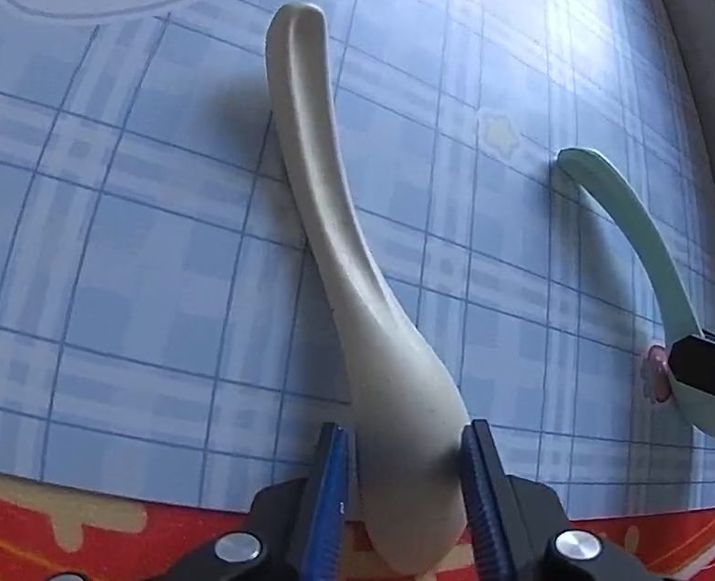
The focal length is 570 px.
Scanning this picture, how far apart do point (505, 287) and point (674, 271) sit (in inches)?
2.98

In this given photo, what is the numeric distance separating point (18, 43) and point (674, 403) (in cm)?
26.5

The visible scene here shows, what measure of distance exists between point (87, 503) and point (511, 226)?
14.6cm

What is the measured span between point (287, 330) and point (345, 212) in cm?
3.3

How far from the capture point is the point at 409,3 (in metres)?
0.176

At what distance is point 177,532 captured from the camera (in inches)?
4.41

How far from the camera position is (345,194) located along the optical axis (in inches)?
5.61

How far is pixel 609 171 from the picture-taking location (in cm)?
18.9

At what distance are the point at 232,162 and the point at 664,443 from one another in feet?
0.646

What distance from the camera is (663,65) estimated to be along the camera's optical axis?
0.274m

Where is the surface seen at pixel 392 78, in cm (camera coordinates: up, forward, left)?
(6.5, 16.5, -1.0)

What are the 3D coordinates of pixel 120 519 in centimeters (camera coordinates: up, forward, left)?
(-4.8, 10.6, 5.1)

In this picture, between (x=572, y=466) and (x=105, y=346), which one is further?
(x=572, y=466)

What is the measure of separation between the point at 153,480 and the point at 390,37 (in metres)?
0.144

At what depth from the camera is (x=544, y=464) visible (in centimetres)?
16.8

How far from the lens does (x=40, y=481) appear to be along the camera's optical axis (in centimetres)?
10.0

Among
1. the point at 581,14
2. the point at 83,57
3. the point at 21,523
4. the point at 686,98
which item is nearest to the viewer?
the point at 21,523

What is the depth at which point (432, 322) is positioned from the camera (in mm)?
156

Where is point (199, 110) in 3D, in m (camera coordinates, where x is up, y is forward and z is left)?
(0.045, 0.133, 0.040)

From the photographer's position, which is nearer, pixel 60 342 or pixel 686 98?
pixel 60 342

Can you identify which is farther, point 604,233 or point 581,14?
point 581,14

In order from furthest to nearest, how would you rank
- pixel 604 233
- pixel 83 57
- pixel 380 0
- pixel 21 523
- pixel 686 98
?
pixel 686 98, pixel 604 233, pixel 380 0, pixel 83 57, pixel 21 523

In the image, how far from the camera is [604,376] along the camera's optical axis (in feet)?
0.626
